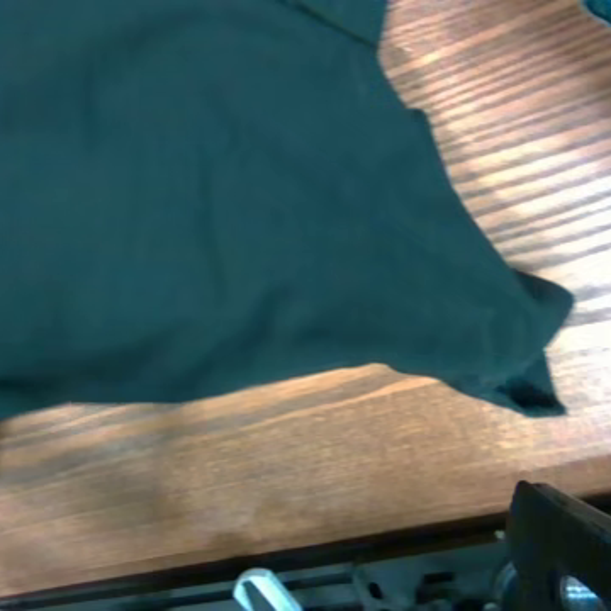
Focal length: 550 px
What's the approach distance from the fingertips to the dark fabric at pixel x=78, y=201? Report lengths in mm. 216 millimetres.
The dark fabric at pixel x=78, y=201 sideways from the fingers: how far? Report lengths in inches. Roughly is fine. Left by 4 inches.
